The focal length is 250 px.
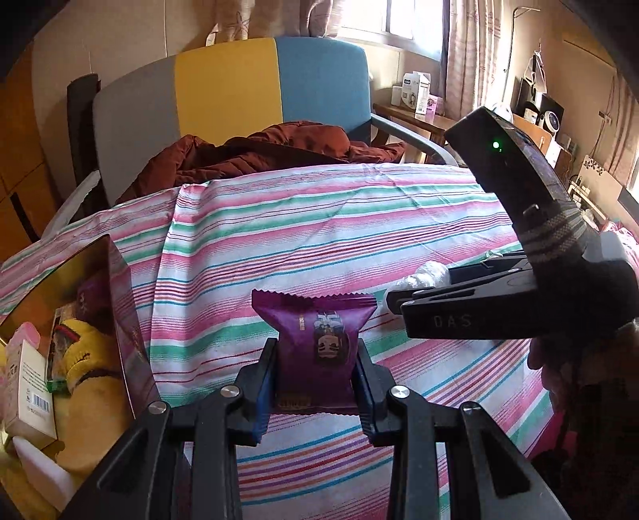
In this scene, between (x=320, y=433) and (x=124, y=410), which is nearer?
(x=124, y=410)

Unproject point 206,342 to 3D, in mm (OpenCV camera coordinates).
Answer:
(-87, 51, 182)

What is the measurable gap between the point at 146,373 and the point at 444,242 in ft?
1.14

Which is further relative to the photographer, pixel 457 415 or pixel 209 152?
pixel 209 152

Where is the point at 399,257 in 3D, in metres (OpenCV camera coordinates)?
(0.096, -0.026, 0.261)

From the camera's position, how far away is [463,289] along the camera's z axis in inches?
4.22

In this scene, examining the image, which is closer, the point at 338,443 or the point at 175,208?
the point at 338,443

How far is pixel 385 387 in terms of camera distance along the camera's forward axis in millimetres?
81

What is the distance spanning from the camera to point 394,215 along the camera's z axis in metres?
0.32

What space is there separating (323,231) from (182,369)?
208 mm

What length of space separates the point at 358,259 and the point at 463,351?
14.0 centimetres

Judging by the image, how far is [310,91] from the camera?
72.3 cm

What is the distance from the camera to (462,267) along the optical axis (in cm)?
19.2

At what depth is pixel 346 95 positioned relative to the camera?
766 mm

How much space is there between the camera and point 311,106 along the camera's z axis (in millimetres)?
763

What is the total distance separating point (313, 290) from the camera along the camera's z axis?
8.78 inches

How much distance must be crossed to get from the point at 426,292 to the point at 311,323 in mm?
75
